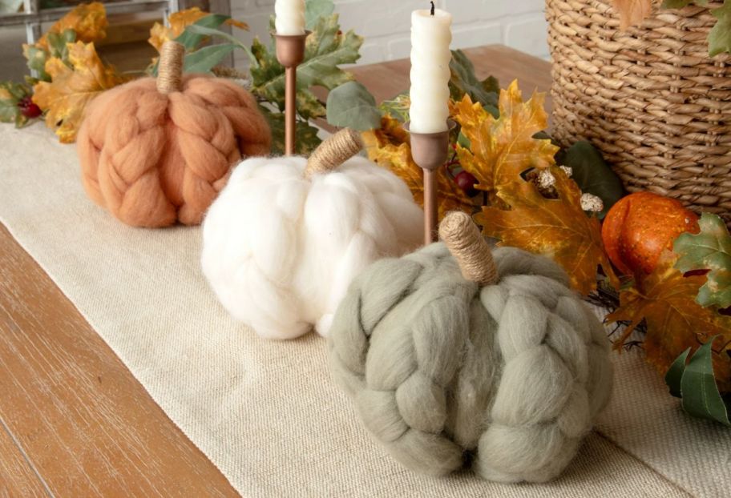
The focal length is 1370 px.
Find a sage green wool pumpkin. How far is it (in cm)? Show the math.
Location: (472, 362)
Endpoints: (333, 323), (607, 400)
Size in the image = sqrt((607 - 333)^2 + (400 - 323)^2) = 285 px
True size: about 17.8 cm
Depth = focal length * true size / size in the image = 1370 * 17.8 / 285 = 85.6 cm
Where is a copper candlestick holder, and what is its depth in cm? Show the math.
Location: (430, 164)
Endpoints: (430, 134), (430, 242)
Size in the image = 242 - 134 = 108 px
True size: about 7.5 cm
Depth = focal length * true size / size in the image = 1370 * 7.5 / 108 = 95.1 cm
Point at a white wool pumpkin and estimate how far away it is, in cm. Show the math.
Location: (302, 234)
Endpoints: (214, 291), (398, 178)
Size in the image = sqrt((398 - 214)^2 + (291 - 178)^2) = 216 px
True size: about 15.9 cm
Depth = focal length * true size / size in the image = 1370 * 15.9 / 216 = 100.8 cm
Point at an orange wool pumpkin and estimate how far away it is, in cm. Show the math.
Location: (167, 144)
Endpoints: (84, 187), (254, 99)
Size in the image = sqrt((254 - 84)^2 + (187 - 99)^2) = 191 px
True size: about 16.4 cm
Depth = focal length * true size / size in the image = 1370 * 16.4 / 191 = 117.6 cm
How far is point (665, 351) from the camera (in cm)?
97.4
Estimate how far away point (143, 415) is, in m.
0.96
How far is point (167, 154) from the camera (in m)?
1.17
